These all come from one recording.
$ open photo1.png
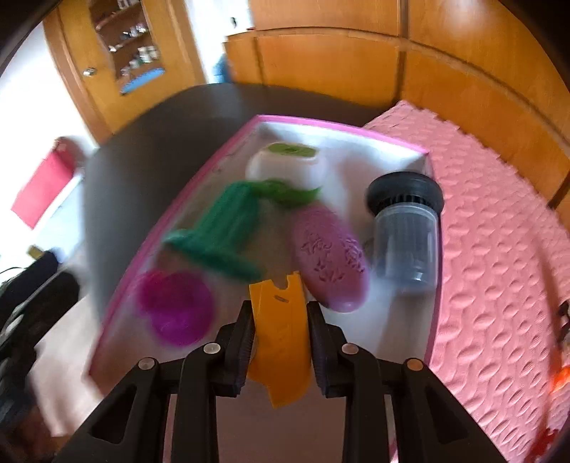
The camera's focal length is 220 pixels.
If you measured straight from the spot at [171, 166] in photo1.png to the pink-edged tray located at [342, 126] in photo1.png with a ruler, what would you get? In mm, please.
254 millimetres.
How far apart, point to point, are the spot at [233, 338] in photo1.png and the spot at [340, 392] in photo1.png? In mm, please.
47 millimetres.
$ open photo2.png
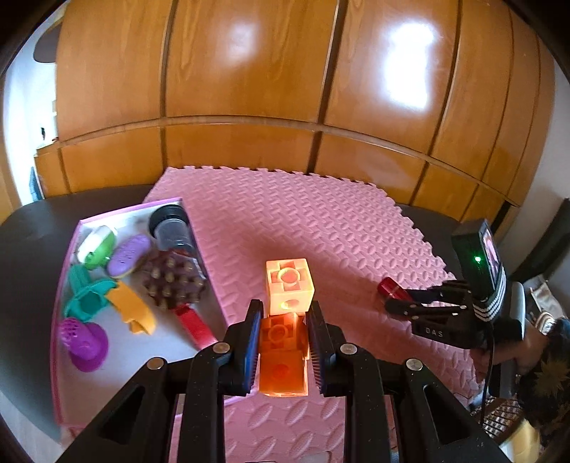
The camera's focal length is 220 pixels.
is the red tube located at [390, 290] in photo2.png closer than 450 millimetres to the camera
Yes.
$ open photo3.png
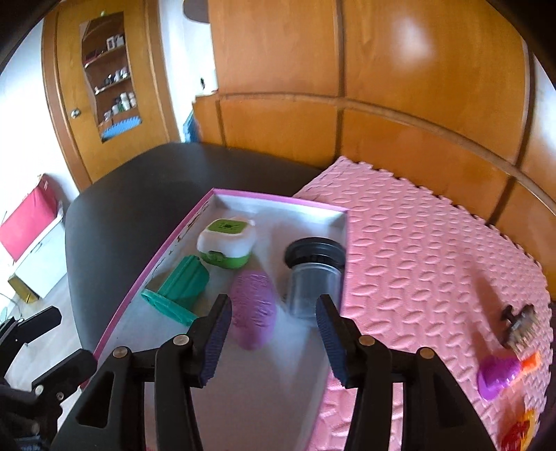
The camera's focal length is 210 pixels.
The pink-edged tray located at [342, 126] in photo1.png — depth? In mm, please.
190 millimetres.
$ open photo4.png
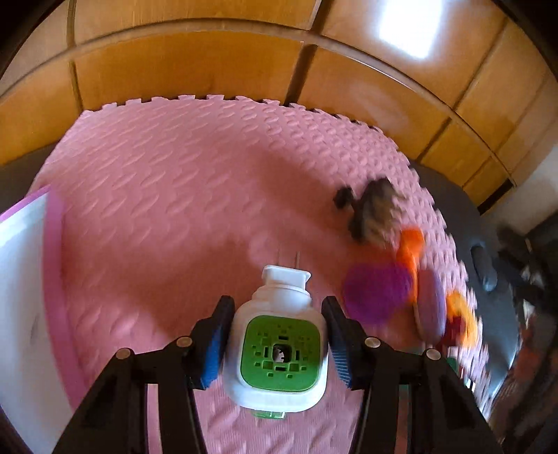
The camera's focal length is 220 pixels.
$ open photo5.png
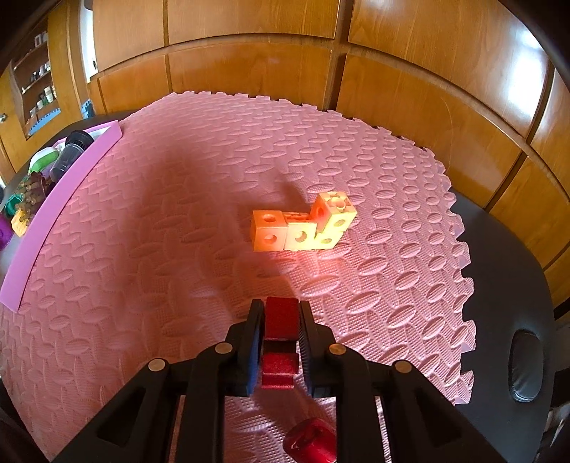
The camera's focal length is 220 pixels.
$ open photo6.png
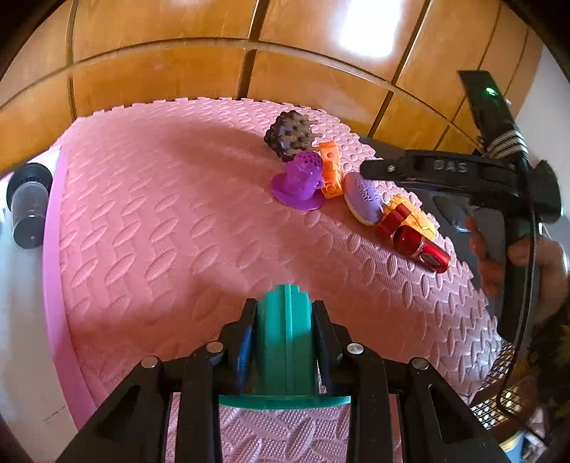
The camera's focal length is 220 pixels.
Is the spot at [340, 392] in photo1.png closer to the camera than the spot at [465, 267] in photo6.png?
Yes.
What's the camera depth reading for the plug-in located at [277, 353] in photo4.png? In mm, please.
89 millimetres.
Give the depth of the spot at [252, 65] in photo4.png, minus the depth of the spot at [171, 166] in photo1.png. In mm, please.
-55 millimetres.
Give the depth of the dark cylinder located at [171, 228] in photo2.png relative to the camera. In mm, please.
235 millimetres.
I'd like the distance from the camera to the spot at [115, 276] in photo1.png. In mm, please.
190 millimetres.
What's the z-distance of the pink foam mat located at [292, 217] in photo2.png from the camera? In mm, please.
379 millimetres.
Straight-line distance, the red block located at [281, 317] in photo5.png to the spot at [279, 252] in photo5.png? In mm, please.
62 millimetres.
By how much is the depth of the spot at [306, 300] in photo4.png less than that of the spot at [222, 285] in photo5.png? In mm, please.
28 millimetres.
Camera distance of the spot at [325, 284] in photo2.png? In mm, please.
277 millimetres.
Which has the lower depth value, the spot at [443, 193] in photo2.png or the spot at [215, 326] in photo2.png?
The spot at [215, 326] in photo2.png.
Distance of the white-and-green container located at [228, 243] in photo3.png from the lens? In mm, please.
187 millimetres.
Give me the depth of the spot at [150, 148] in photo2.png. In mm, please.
434 millimetres.
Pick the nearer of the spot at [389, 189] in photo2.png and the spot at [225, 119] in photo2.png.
The spot at [225, 119] in photo2.png.
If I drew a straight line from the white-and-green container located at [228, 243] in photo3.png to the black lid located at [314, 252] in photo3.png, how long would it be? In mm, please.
76 millimetres.
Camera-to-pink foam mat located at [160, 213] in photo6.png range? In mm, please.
155 millimetres.
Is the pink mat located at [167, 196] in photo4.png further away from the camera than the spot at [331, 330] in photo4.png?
Yes.
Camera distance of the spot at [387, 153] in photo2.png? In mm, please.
537 millimetres.
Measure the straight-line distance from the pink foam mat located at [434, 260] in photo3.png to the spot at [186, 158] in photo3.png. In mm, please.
664 millimetres.
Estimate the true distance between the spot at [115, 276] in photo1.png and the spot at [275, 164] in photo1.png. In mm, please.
204 millimetres.
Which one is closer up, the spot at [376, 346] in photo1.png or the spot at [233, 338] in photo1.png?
The spot at [233, 338] in photo1.png.
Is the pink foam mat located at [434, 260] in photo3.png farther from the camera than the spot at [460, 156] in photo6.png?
Yes.
